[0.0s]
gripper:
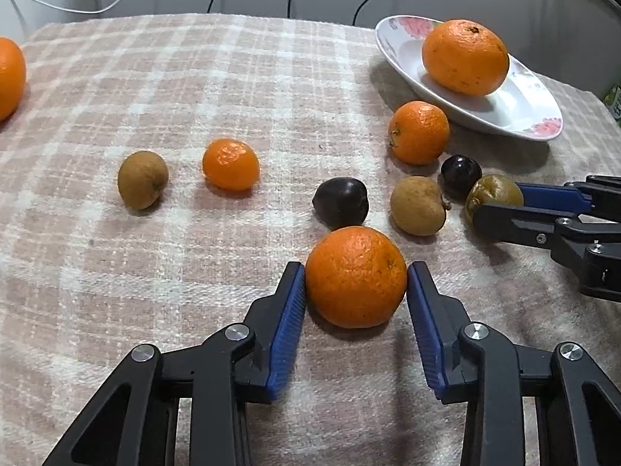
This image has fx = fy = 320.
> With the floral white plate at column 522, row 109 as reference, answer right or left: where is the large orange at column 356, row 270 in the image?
left
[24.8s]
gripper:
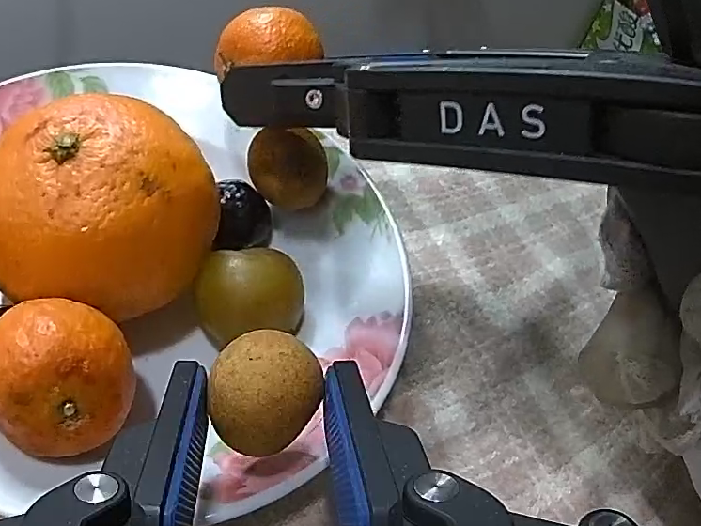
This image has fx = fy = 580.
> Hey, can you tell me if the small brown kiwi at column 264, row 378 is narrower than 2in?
yes
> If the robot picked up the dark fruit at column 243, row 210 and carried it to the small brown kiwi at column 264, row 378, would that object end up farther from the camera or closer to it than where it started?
closer
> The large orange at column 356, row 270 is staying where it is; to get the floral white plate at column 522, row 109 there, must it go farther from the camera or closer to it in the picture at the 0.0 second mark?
closer
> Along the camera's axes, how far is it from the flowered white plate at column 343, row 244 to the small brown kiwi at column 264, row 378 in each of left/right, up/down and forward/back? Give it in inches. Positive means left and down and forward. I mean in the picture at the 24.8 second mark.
1, 1, -3
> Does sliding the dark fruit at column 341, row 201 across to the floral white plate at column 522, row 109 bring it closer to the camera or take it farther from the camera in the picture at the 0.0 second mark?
farther
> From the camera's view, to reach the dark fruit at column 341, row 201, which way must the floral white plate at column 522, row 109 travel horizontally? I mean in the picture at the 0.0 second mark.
left
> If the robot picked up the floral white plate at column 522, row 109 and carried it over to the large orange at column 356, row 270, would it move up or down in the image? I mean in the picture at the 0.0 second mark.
down
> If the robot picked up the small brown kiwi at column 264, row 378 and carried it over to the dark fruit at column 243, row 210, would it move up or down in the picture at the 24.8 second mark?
up
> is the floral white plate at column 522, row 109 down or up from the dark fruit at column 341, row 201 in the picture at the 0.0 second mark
up
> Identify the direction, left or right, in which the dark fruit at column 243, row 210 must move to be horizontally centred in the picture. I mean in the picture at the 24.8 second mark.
right
